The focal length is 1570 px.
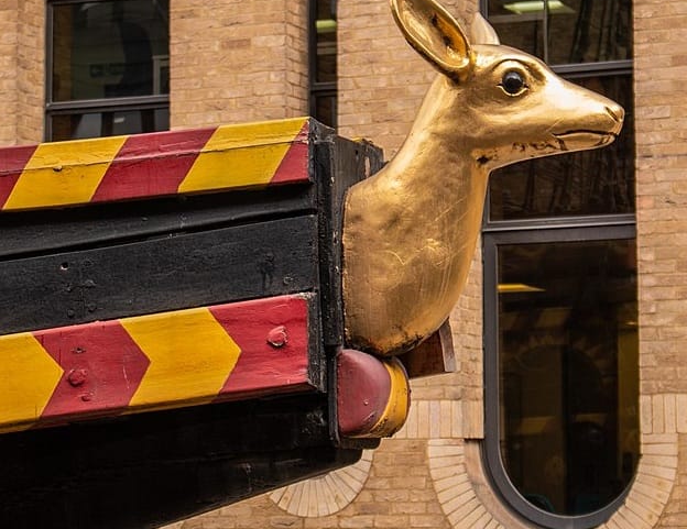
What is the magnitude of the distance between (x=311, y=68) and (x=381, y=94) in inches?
32.6

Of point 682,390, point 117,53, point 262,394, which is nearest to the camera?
point 262,394

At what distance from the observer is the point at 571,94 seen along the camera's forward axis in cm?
409

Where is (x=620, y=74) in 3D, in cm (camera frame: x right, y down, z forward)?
(174, -120, 987)

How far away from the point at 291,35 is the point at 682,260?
2.94 metres

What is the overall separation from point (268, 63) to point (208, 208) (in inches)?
257

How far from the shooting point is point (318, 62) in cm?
1062

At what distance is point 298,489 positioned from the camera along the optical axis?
9.68 m

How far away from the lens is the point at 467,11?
986 cm

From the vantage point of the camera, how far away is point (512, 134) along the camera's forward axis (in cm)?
401

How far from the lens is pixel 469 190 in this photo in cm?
396

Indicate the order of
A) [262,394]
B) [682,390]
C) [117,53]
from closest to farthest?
[262,394] → [682,390] → [117,53]

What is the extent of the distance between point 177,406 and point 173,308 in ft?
0.77

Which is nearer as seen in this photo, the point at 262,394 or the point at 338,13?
the point at 262,394

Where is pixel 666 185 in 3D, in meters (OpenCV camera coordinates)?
(1.91, -0.47, 9.32)

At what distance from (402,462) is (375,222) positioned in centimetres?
594

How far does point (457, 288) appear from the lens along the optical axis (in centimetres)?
392

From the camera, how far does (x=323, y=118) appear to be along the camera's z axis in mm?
10562

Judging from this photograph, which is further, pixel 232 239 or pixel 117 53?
pixel 117 53

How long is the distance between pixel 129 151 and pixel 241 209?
31 centimetres

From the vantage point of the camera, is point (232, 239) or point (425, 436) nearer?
point (232, 239)

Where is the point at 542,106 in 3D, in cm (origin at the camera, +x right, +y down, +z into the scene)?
(51, -41, 404)

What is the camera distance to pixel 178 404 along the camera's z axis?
3657 millimetres
